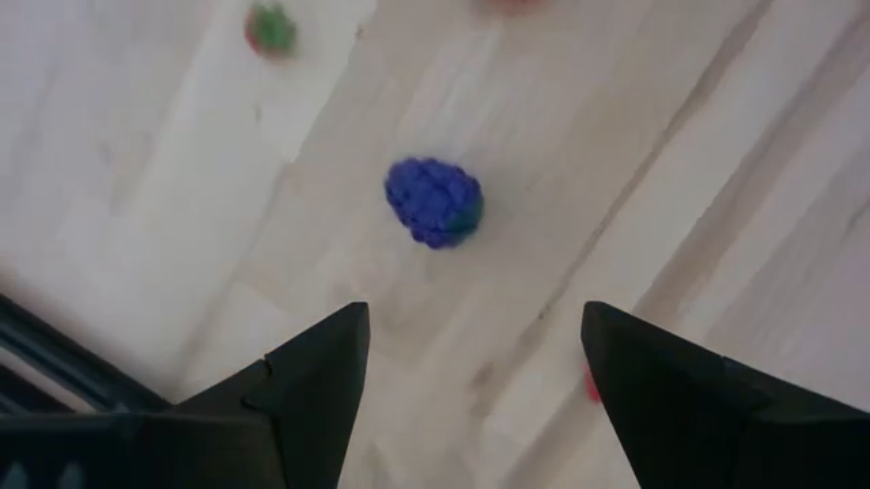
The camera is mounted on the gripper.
- Sideways, where's the blue berry compared to the fingertips?
- Left: 0.014 m
- What's the approach distance from the fingertips to the blue berry?
- 0.137 m
